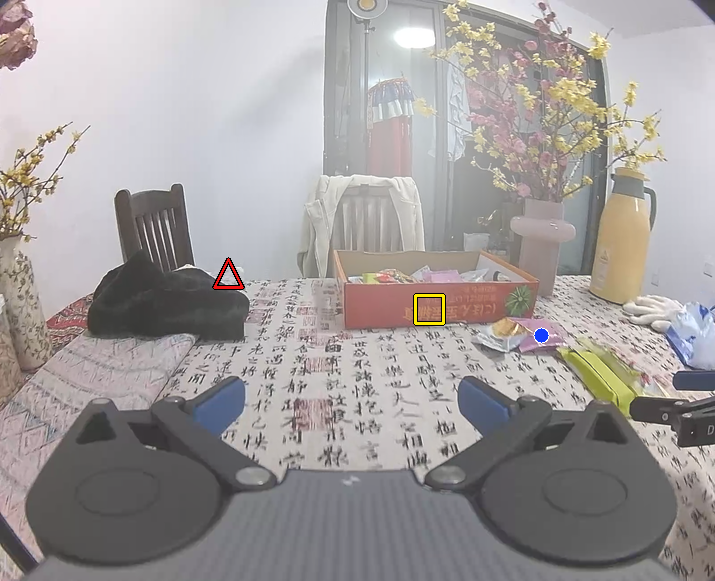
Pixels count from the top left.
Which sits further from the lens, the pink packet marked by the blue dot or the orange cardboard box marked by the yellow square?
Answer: orange cardboard box
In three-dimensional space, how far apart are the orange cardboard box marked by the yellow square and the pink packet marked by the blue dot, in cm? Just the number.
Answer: 17.2
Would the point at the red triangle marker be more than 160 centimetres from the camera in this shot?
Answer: no
